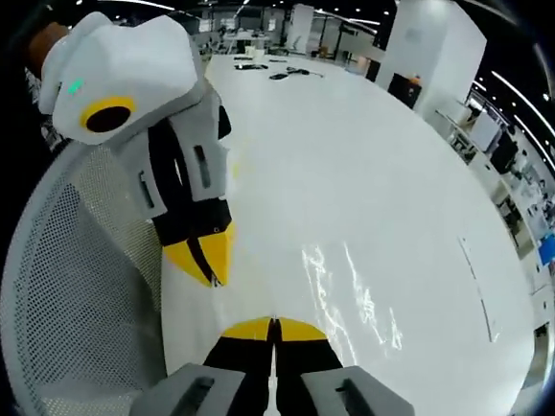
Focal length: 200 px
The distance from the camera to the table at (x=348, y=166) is 39.6 centimetres.
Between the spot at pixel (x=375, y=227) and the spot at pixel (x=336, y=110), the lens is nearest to the spot at pixel (x=375, y=227).
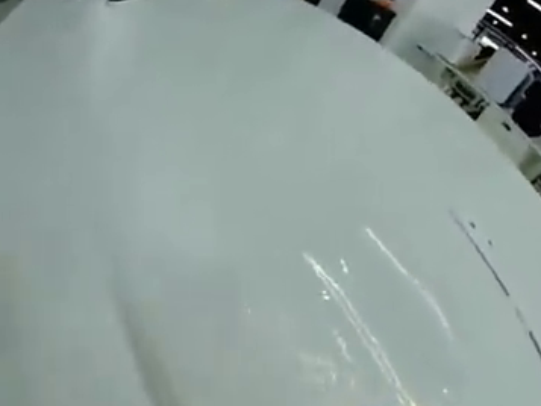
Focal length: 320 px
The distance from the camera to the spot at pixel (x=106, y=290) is 16.5 centimetres.
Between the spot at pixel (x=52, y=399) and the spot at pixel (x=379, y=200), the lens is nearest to the spot at pixel (x=52, y=399).
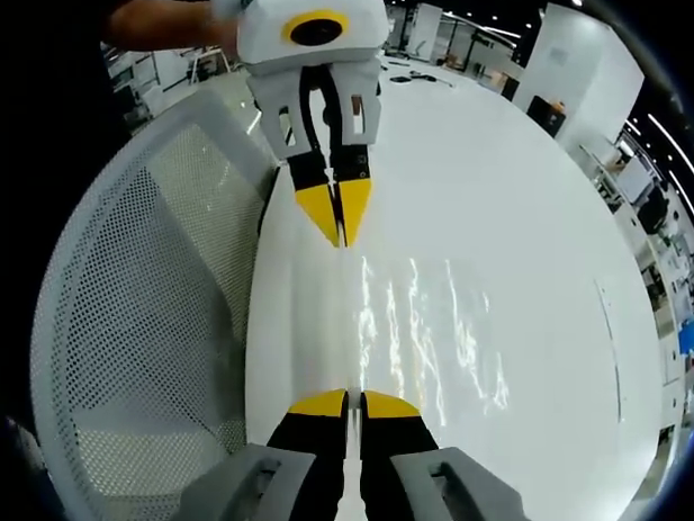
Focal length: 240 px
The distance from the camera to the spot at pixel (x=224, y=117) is 24.2 centimetres.
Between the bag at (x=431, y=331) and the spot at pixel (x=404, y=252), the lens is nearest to the bag at (x=431, y=331).
